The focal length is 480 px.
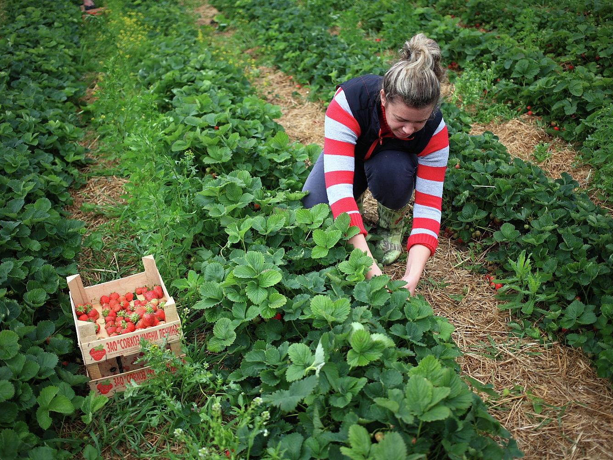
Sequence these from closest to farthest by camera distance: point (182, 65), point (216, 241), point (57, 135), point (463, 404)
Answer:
point (463, 404) < point (216, 241) < point (57, 135) < point (182, 65)

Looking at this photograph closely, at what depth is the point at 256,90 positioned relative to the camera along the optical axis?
5.61m

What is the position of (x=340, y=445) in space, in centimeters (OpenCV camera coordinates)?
(14, 86, 193)

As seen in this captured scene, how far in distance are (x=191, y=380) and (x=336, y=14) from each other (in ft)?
20.7

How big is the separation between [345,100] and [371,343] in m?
1.53

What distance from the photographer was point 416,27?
236 inches

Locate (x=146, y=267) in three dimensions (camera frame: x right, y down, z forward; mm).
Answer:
(-914, 216, 2756)

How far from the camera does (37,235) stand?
298 centimetres

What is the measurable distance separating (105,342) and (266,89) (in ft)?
13.6

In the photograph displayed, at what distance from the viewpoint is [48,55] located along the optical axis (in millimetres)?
5726

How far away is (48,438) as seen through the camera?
2.17 m

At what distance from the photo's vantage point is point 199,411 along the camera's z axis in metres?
2.31

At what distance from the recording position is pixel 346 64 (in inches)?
212

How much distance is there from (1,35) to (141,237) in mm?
4915

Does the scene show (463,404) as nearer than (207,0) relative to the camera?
Yes

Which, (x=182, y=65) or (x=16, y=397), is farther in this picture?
(x=182, y=65)

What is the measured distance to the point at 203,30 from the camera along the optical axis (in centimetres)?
727

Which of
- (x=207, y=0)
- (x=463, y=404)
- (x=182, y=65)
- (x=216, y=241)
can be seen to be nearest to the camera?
(x=463, y=404)

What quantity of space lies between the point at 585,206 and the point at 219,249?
239 centimetres

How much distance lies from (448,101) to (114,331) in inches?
151

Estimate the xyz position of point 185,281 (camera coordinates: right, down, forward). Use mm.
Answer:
(-687, 294, 2750)

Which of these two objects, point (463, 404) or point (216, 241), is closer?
point (463, 404)

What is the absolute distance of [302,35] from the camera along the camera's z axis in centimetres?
623
